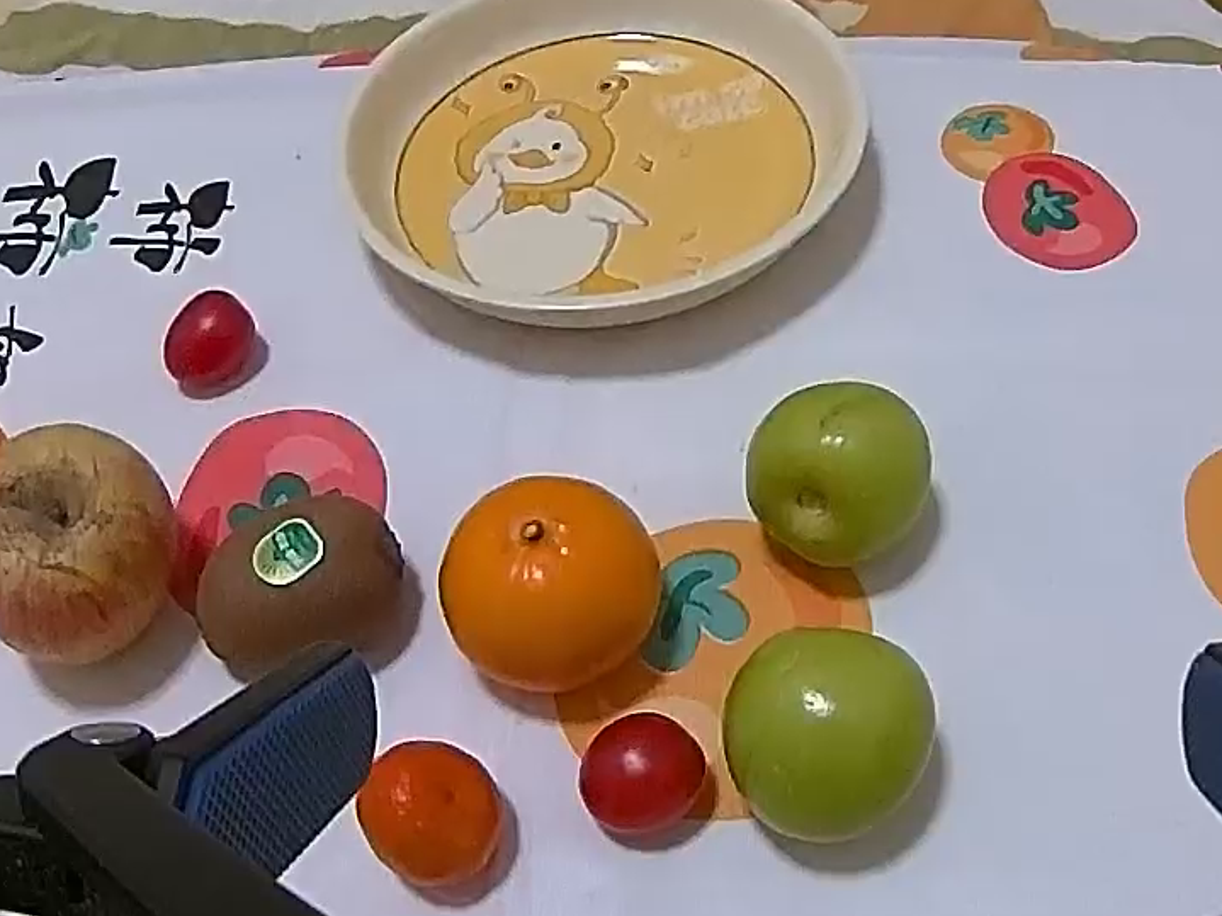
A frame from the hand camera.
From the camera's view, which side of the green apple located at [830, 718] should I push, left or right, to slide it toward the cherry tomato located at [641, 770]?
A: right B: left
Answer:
A
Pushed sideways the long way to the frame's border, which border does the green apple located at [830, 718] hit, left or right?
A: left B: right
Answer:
A
